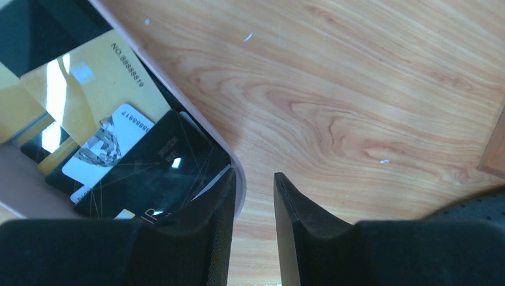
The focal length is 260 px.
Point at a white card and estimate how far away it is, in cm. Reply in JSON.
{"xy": [125, 127], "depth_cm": 14.8}
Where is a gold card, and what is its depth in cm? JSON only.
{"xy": [95, 78], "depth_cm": 13.7}
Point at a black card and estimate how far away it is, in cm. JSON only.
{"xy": [172, 163], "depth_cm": 16.3}
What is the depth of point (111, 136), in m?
0.147
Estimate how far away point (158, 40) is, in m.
0.161
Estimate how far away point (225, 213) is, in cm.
10.0
